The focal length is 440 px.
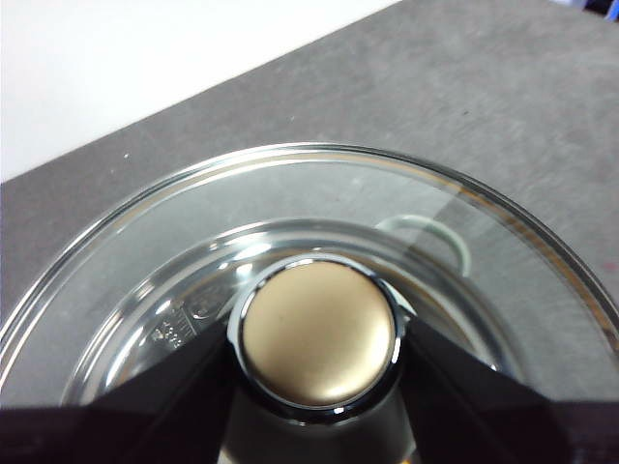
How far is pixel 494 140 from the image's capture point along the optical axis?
0.558m

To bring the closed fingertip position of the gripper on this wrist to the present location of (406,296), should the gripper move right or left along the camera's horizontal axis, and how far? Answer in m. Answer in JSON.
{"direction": "right", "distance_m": 0.038}

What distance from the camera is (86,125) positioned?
1.846 ft

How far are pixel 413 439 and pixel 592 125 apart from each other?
59.1 cm

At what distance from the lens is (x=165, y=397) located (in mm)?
82

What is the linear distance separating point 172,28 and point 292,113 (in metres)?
0.185

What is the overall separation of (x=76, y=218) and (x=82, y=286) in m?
0.373

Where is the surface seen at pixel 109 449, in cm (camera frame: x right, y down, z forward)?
(-2.9, 3.0, 6.1)

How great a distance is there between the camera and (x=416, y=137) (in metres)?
0.570

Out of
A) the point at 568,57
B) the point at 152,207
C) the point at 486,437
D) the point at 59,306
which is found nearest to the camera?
the point at 486,437

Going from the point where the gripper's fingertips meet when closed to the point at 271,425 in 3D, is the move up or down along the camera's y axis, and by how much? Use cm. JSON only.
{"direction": "down", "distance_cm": 2.0}

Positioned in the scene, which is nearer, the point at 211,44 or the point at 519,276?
the point at 519,276

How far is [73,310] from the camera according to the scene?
171mm

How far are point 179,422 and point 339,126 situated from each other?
0.543 metres

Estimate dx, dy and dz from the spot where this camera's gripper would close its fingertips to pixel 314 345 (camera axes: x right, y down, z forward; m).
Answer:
(0.000, -0.002, -0.034)

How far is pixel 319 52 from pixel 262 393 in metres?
0.709

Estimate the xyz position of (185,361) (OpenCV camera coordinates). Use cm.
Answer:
(-2.9, 2.8, 9.6)

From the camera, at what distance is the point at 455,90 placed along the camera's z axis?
2.074ft

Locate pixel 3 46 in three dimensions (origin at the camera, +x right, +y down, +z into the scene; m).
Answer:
(-0.325, -0.193, 0.453)

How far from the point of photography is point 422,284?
0.187 m

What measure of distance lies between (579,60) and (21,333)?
0.775 metres

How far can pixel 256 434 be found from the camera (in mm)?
109

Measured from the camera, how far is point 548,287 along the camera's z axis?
0.184m

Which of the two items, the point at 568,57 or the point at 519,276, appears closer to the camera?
the point at 519,276

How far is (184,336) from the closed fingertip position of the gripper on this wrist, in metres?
0.064

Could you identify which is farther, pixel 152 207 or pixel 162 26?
pixel 162 26

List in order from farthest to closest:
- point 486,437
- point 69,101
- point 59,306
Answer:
point 69,101, point 59,306, point 486,437
